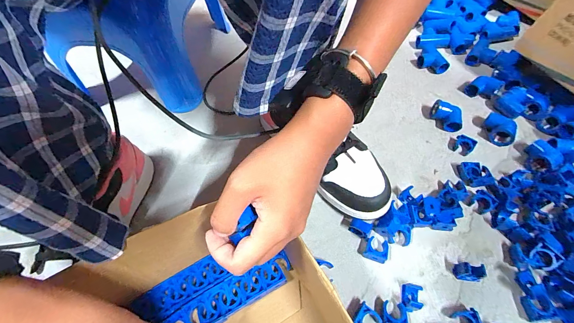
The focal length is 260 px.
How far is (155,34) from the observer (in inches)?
15.70

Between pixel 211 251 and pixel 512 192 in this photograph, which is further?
pixel 512 192

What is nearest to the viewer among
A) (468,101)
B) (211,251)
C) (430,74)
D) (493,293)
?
(211,251)

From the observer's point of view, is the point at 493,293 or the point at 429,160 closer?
the point at 493,293

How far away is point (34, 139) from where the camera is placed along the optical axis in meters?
0.21

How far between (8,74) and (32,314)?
147 millimetres

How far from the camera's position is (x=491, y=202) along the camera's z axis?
0.36 m

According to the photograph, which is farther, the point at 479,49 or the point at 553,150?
the point at 479,49

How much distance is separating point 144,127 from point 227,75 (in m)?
0.26

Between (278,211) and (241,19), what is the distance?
171 millimetres

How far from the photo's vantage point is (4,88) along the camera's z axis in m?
0.16

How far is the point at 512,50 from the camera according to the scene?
0.50 meters

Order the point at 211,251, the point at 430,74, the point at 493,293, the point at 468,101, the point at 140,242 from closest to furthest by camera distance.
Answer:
1. the point at 211,251
2. the point at 140,242
3. the point at 493,293
4. the point at 468,101
5. the point at 430,74

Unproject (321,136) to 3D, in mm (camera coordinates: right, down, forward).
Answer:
(26, -19, 197)

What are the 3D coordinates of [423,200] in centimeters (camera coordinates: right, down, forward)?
(18.7, 5.3, 35.9)

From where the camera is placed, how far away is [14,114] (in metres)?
0.18

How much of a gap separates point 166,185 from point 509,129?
21.30 inches

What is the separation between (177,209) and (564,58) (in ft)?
2.03

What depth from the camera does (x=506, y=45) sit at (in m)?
0.53

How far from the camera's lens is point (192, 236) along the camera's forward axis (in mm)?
277

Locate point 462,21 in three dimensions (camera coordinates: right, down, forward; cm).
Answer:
(39.9, -31.9, 59.8)

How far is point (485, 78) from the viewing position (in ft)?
1.57

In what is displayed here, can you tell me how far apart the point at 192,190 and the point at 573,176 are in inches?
20.96
